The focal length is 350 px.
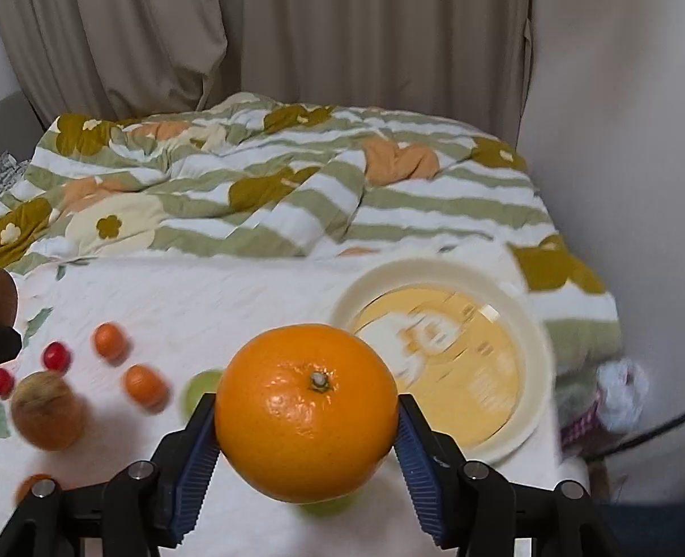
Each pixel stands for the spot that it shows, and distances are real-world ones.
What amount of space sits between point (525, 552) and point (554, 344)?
34.8 centimetres

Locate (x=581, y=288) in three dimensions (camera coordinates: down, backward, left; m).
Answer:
(0.004, -0.465, -0.386)

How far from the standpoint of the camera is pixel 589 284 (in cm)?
47.0

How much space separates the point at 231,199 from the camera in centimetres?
72.2

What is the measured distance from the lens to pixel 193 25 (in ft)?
2.960

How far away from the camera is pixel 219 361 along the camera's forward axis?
11.19 inches

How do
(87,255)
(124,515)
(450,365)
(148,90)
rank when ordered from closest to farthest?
(124,515)
(450,365)
(87,255)
(148,90)

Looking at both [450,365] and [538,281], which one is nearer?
[450,365]

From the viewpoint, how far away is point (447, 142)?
0.923m

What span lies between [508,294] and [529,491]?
266 millimetres

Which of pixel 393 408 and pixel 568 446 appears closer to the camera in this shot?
pixel 393 408

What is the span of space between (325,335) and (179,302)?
10.92 inches

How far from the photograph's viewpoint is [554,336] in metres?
0.453

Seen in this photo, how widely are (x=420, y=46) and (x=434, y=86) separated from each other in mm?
180

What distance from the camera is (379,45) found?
1.074 meters

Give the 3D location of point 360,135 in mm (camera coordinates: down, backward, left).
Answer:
(-411, -940, -58)

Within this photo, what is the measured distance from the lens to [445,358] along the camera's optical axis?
0.287 meters

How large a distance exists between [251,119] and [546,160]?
97.5 centimetres

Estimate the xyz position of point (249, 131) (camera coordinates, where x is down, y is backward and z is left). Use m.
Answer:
(-0.465, -0.995, 0.278)

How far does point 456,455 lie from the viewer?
0.254ft

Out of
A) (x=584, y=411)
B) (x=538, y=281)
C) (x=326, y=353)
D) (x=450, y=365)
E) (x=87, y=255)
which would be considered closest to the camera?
(x=326, y=353)

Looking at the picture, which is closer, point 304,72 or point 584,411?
point 584,411

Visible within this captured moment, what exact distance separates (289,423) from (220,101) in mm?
1431
